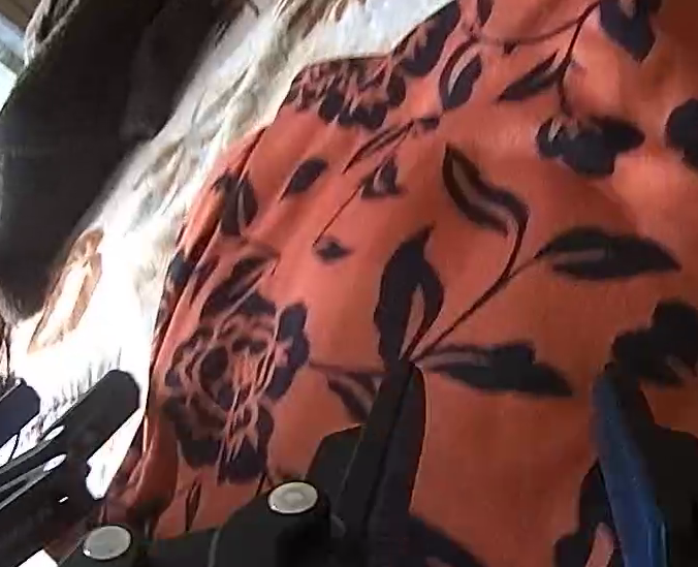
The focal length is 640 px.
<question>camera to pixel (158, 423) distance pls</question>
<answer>24 cm</answer>
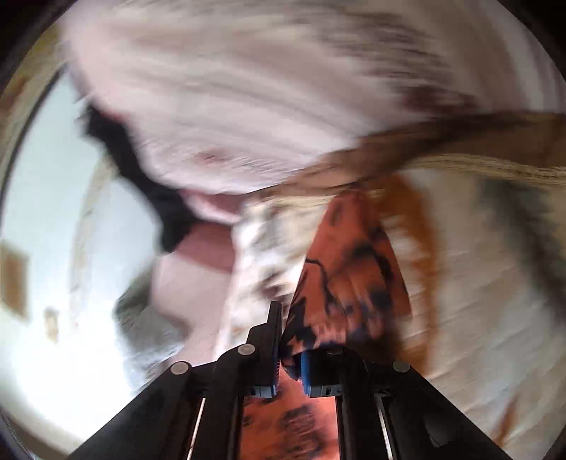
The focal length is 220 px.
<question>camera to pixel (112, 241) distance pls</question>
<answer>61 cm</answer>
